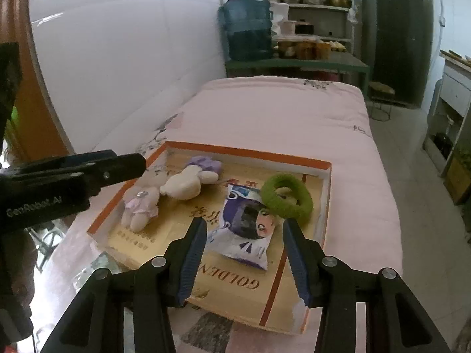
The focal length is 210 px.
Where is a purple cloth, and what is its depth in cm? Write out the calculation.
Position in the image: (204, 162)
Edges: (190, 160), (221, 167)
Size in the image = √((221 − 190)² + (167 − 160)²) = 32 px
Actual size ≈ 4.9 cm
Depth = focal length × actual size / size in the image = 210 × 4.9 / 32 = 32.2 cm
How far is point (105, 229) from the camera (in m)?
0.25
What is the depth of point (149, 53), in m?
0.46
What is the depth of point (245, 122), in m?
0.46
